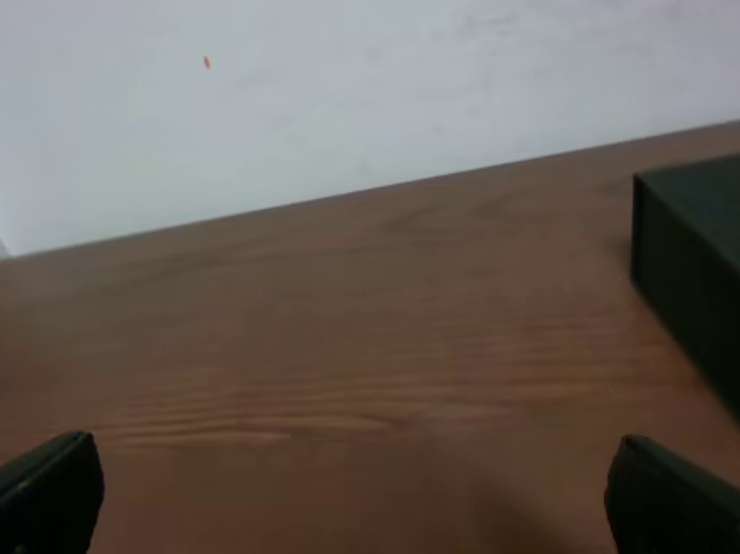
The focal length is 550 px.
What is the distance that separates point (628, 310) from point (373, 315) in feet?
0.565

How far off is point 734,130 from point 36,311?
2.352ft

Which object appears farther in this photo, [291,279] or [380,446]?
[291,279]

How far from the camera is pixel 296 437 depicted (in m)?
0.325

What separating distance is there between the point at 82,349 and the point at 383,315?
262 mm

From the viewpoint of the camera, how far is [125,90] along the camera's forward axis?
1.931ft

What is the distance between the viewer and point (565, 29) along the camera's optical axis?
550 millimetres

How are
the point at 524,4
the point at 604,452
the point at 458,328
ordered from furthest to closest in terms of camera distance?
the point at 524,4
the point at 458,328
the point at 604,452

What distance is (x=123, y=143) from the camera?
622mm

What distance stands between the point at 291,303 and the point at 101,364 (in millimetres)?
160

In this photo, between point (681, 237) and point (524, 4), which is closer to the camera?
point (681, 237)

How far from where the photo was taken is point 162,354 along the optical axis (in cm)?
42.7

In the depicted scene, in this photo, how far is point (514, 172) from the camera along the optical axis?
0.574 m

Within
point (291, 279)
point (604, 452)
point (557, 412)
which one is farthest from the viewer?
point (291, 279)

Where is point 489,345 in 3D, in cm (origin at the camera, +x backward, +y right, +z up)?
(-36.0, 7.6, -4.4)

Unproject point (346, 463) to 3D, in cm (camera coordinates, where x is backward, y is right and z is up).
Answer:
(-30.2, -1.3, -10.2)

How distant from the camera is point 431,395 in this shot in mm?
333

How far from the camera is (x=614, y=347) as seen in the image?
335 millimetres

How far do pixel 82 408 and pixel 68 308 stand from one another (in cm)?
18.2

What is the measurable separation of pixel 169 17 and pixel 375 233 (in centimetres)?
30.6

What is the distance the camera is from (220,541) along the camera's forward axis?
0.908 ft

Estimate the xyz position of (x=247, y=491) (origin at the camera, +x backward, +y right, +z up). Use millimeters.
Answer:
(-299, -67, -117)
